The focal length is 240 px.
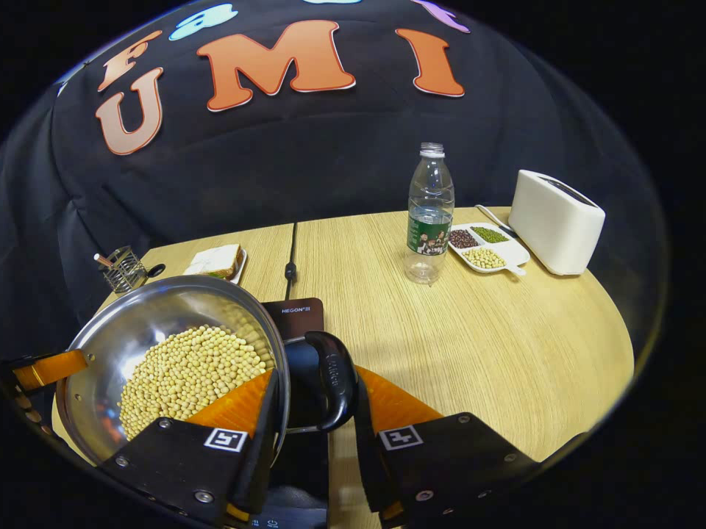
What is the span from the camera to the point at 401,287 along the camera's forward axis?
0.35m

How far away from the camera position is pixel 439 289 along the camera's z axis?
13.33 inches

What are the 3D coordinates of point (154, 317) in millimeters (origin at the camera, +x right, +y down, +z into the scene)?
(-216, 67, 185)

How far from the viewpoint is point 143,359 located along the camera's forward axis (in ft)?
0.52

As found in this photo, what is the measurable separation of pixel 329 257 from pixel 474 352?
0.30 metres

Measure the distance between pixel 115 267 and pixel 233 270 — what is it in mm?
267

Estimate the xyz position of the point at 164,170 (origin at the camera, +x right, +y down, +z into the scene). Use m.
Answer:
(-0.467, -0.287, 0.412)

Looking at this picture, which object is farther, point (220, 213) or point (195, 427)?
point (220, 213)

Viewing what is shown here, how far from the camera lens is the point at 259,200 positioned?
0.55 m

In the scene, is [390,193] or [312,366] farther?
[390,193]

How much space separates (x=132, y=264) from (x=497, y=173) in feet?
3.36

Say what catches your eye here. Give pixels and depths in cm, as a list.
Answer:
- cooktop (298,315): 24.9 cm

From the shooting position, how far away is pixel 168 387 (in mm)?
137

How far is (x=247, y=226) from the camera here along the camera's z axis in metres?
0.58

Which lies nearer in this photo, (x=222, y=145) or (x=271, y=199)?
(x=222, y=145)

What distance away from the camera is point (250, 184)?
1.680 feet

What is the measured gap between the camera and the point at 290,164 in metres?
0.51

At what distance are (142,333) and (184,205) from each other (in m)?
0.48
